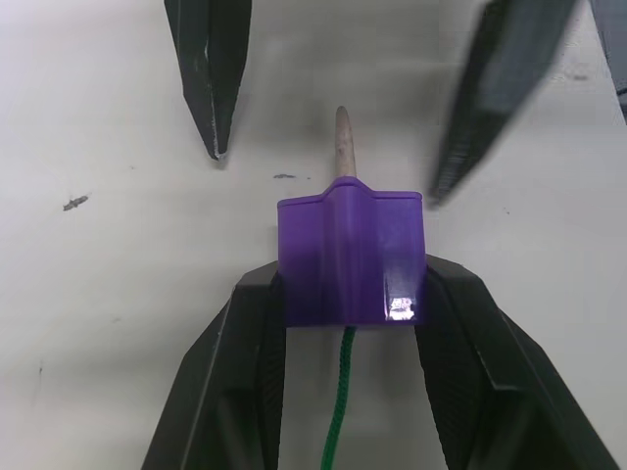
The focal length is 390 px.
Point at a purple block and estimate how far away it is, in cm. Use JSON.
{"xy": [351, 240], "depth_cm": 7.8}
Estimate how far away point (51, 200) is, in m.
0.109
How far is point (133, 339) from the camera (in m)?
0.096
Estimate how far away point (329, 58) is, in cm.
11.9
